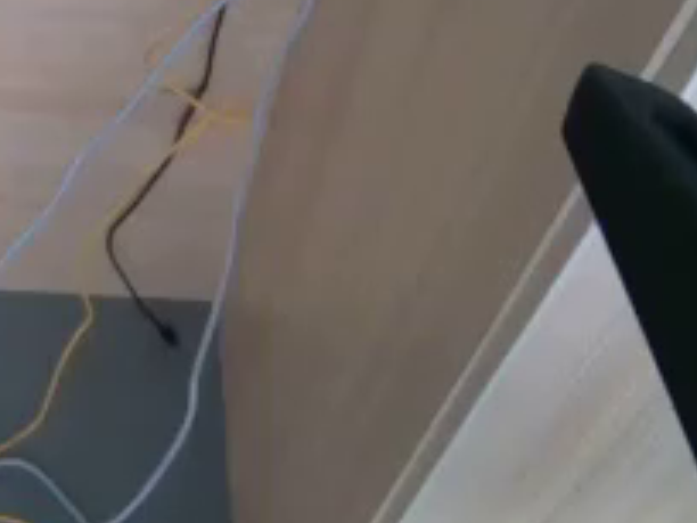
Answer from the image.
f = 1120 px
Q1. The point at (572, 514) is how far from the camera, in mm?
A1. That's 756 mm.

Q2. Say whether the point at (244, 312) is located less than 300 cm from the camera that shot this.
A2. Yes.

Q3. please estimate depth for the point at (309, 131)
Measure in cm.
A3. 98.9 cm.

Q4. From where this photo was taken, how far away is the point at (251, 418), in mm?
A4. It's about 1170 mm away.

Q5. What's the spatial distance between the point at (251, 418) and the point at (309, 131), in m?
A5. Estimated: 0.328 m.

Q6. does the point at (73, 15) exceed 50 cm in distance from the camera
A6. Yes.

